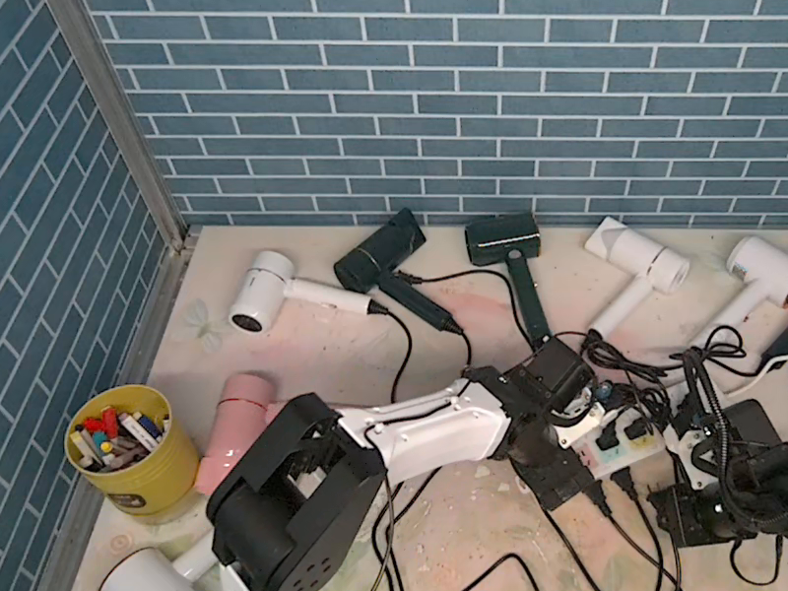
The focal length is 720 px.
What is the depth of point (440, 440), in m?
0.593
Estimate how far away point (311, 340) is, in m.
1.094
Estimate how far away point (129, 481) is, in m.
0.806
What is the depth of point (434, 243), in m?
1.217
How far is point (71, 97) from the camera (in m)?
0.988
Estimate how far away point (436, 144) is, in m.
1.135
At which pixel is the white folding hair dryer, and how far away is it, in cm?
(655, 267), 111.3 cm
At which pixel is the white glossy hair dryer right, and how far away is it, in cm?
(764, 271), 112.5 cm
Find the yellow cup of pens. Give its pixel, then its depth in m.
(128, 441), 0.876 m
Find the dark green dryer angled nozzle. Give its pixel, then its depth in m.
(371, 264), 1.115 m
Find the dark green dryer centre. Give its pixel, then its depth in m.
(513, 238), 1.141 m
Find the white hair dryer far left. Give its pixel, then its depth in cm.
(271, 280), 109.3 cm
